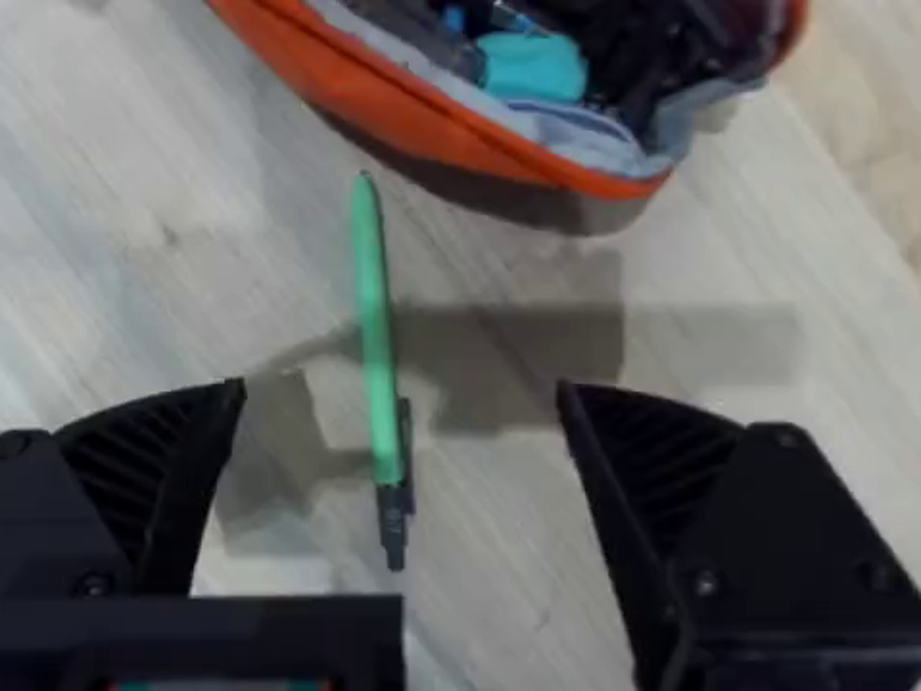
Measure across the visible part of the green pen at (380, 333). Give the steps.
Actual span ≈ 14.7 cm
Opposite edges: (366, 173), (402, 568)
Span in the image = √((402 − 366)² + (568 − 173)²) = 397 px
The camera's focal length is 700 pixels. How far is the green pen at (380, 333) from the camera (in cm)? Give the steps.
Depth = focal length × actual span / span in the image = 700 × 14.7 / 397 = 25.9 cm
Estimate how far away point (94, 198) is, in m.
0.269
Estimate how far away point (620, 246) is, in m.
0.259
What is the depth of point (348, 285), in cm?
26.5
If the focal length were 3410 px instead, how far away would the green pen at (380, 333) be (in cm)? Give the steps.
Depth = focal length × actual span / span in the image = 3410 × 14.7 / 397 = 126.3 cm
